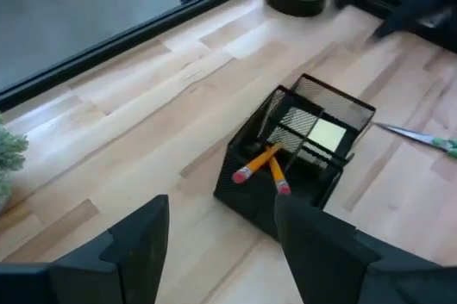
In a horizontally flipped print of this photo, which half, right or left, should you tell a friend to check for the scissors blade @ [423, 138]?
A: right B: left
B

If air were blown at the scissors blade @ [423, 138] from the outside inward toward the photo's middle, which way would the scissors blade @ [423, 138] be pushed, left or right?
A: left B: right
A

